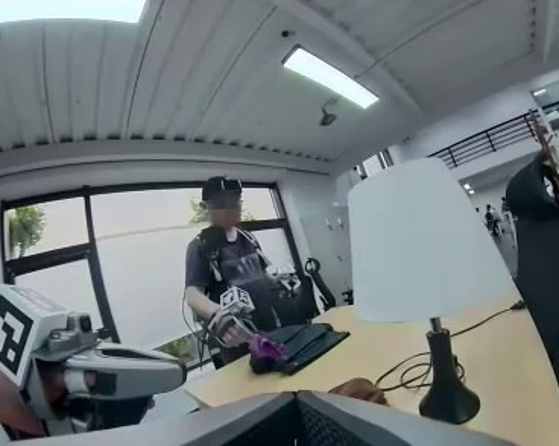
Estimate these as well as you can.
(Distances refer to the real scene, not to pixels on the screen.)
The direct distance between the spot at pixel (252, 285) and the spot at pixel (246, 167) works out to 2536 mm.
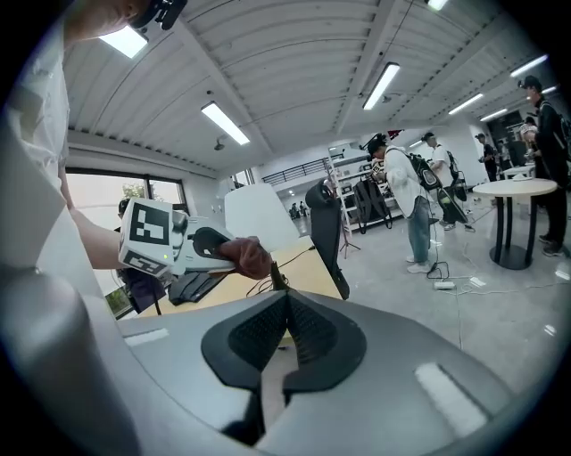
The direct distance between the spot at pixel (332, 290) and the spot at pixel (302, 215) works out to 4699 mm.
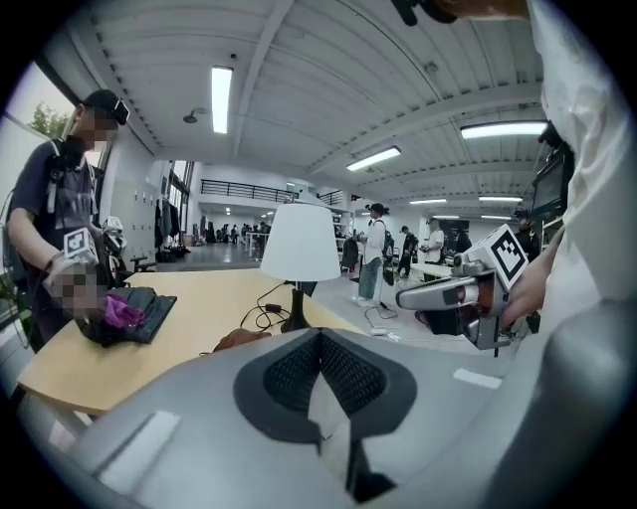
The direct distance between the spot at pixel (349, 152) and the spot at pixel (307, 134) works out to 881 mm.
